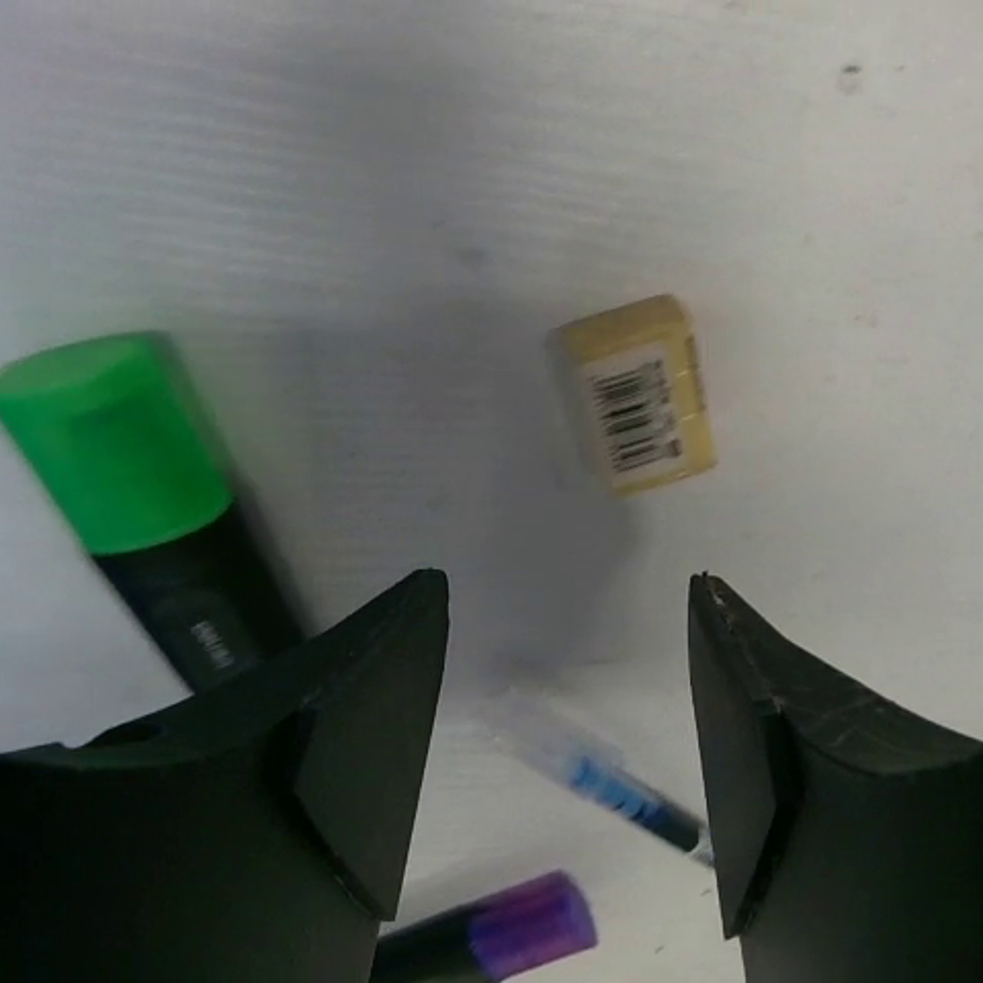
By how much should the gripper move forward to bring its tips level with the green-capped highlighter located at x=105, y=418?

around 8 mm

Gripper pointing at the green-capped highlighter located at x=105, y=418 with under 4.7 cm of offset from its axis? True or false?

false

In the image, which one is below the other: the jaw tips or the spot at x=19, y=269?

the jaw tips

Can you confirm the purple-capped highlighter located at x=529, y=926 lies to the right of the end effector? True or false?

false

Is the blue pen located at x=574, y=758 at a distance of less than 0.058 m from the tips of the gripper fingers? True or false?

false

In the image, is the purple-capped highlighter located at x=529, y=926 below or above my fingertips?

below

